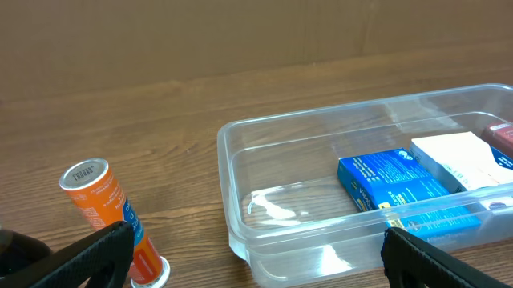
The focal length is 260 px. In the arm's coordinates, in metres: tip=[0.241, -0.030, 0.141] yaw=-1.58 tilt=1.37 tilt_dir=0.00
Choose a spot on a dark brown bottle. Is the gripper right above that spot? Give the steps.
Dark brown bottle: at (24, 250)
Going straight down, the gripper lands: below the picture
Gap right in the picture: about -0.175 m
Gap up in the picture: about 0.047 m
Picture right, in the arm's axes = (cos(yaw), sin(yaw)) = (cos(-1.58), sin(-1.58)) = (-0.009, -1.000)
Picture up, in the arm's axes = (-sin(yaw), cos(yaw)) = (1.000, -0.009)
Move = gap right * picture right + gap up * picture up = -0.175 * (-0.009, -1.000) + 0.047 * (1.000, -0.009) = (0.049, 0.175) m
New position = tip + move = (0.241, -0.030) + (0.049, 0.175) = (0.290, 0.145) m
Distance to move = sqrt(0.049^2 + 0.175^2) = 0.182 m
Lined up (within 0.02 m)? 0.182 >= 0.02, so no
